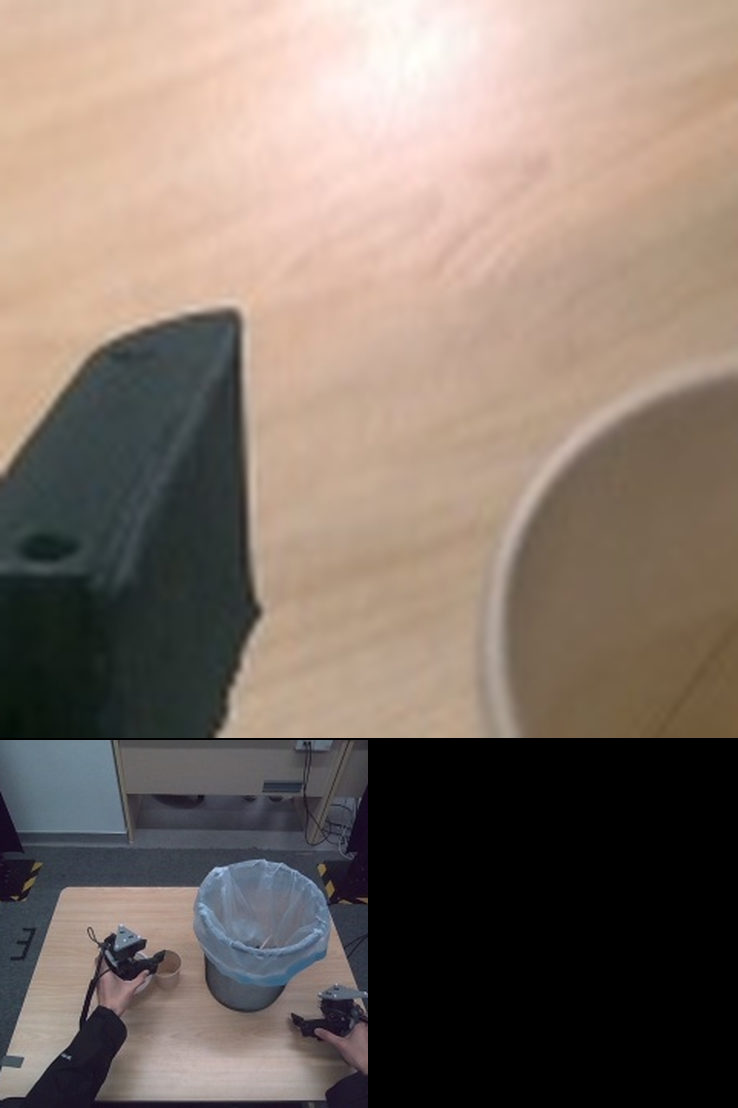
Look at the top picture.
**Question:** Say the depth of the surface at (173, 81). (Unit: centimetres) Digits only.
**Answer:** 31.5

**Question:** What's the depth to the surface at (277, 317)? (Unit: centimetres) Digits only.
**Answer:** 26.9

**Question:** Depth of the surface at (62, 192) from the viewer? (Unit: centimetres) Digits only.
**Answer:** 29.0

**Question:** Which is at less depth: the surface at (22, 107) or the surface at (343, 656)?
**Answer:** surface at (343, 656)

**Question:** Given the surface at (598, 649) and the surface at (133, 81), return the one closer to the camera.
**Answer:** surface at (598, 649)

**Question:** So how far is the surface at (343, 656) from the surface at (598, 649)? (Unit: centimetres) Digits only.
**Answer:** 6.0

